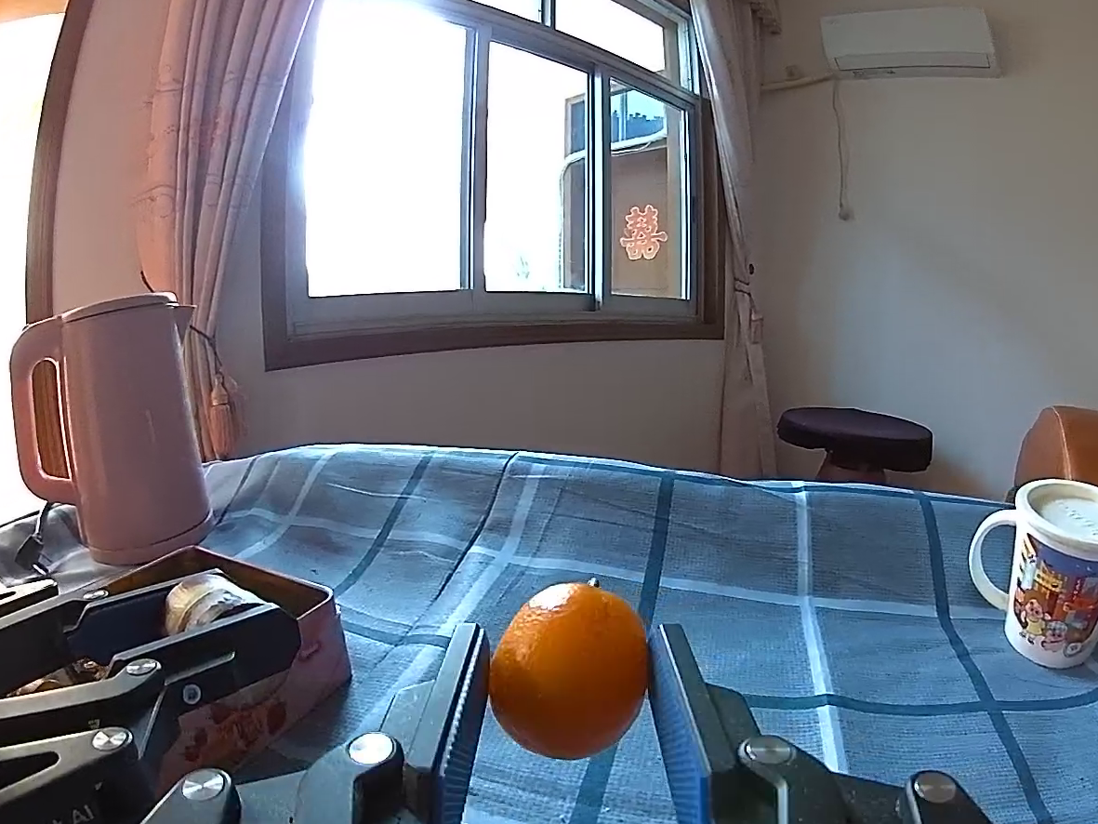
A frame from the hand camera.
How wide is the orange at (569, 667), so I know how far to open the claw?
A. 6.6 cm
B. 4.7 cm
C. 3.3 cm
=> C
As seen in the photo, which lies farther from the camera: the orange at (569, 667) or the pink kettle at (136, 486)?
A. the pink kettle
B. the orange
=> A
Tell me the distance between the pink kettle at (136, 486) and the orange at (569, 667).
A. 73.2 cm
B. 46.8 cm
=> B
